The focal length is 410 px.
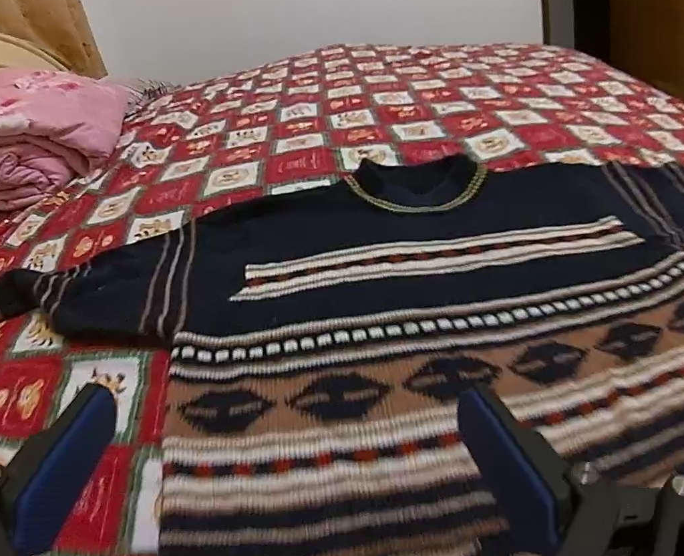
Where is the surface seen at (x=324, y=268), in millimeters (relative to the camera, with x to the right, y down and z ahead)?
(-14, -7, 326)

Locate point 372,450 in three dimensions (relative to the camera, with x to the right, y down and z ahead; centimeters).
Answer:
(1.8, 9.2, 20.5)

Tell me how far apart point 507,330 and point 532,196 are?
7.26 inches

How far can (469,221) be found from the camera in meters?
0.361

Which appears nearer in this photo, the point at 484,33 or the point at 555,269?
the point at 555,269

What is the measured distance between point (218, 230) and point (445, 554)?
0.349 meters

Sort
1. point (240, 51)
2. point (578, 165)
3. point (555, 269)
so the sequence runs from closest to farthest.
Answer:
point (555, 269), point (578, 165), point (240, 51)

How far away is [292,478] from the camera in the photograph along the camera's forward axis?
19.4 cm

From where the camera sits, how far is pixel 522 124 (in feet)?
1.800

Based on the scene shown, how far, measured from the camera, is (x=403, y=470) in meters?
0.194

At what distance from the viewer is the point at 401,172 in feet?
1.421

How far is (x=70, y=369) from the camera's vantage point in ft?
0.885

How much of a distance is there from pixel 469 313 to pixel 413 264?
6.5 centimetres

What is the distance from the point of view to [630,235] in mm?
310

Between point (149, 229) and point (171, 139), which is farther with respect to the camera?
point (171, 139)

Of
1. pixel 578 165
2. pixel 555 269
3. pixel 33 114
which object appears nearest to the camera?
pixel 555 269

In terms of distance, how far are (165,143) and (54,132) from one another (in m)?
0.214

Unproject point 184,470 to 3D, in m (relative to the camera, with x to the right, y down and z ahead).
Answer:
(-0.084, 0.108, 0.196)

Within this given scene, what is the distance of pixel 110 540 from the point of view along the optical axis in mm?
168

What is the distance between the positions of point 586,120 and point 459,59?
0.533 metres

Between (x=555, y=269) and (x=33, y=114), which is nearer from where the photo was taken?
(x=555, y=269)

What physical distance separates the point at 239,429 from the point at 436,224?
0.796 ft

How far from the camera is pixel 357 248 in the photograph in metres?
0.343
